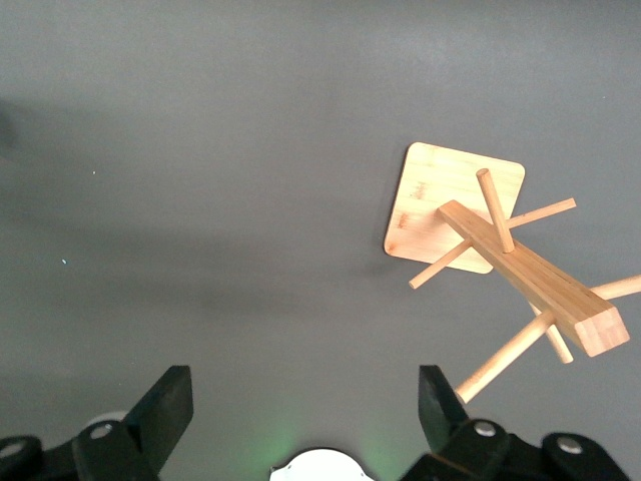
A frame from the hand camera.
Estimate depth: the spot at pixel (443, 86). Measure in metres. 0.496 metres.
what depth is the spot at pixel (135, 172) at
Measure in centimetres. 54.5 centimetres.
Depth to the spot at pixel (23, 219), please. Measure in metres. 0.571 metres.
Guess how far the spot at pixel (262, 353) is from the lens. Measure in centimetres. 61.6 centimetres.
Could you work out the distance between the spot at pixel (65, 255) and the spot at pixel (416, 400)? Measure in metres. 0.595 metres.
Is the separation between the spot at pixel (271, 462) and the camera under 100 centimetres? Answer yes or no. Yes.
